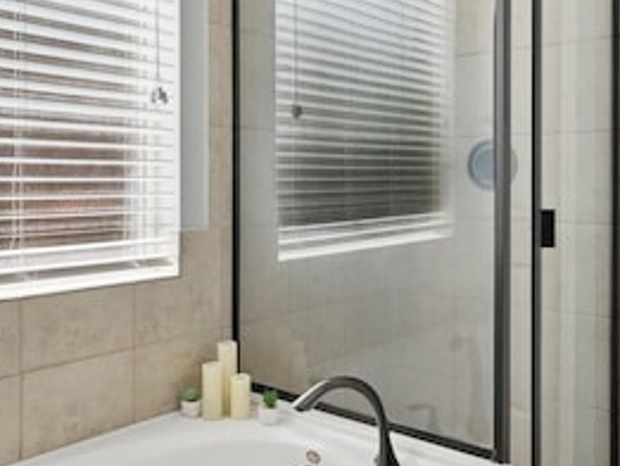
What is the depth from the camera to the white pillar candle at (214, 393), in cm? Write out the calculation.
Edges: (214, 359), (213, 419)
Physical span across the view ≈ 16.0 cm
Span in pixels = √((214 - 213)² + (419 - 359)²) = 60 px
Focal length ≈ 700 px
Depth = focal length · physical span / span in pixels = 700 · 16.0 / 60 = 186.7 cm
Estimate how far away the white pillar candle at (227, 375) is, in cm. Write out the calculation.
Edges: (227, 339), (227, 416)
Physical span across the view ≈ 21.2 cm
Span in pixels = 416 - 339 = 77 px
Depth = focal length · physical span / span in pixels = 700 · 21.2 / 77 = 192.7 cm
